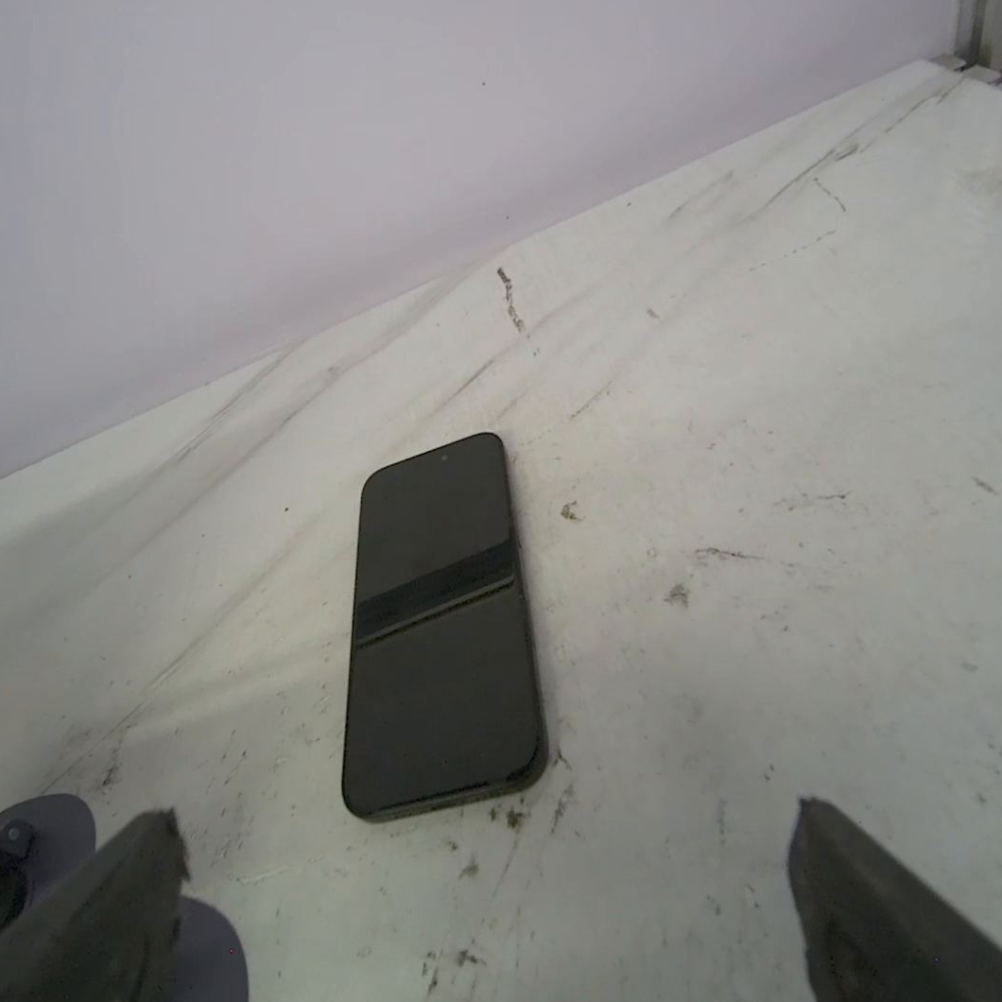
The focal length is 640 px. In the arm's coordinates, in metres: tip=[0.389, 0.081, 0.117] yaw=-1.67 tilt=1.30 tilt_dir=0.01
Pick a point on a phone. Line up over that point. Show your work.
Phone: at (445, 738)
Spot straight below the gripper: (627, 979)
Offset right in the picture ≈ -0.047 m
Offset up in the picture ≈ 0.063 m
Picture right, in the arm's axes = (cos(yaw), sin(yaw)) = (cos(-1.67), sin(-1.67)) = (-0.099, -0.995)
Picture up, in the arm's axes = (-sin(yaw), cos(yaw)) = (0.995, -0.099)
Move = offset right · picture right + offset up · picture up = -0.047 · (-0.099, -0.995) + 0.063 · (0.995, -0.099) = (0.067, 0.041) m
Goal = tip + move = (0.389, 0.081) + (0.067, 0.041) = (0.456, 0.122) m
Distance to move = √(0.067² + 0.041²) = 0.079 m
Already lined up (within 0.02 m)? 0.079 ≥ 0.02, so no
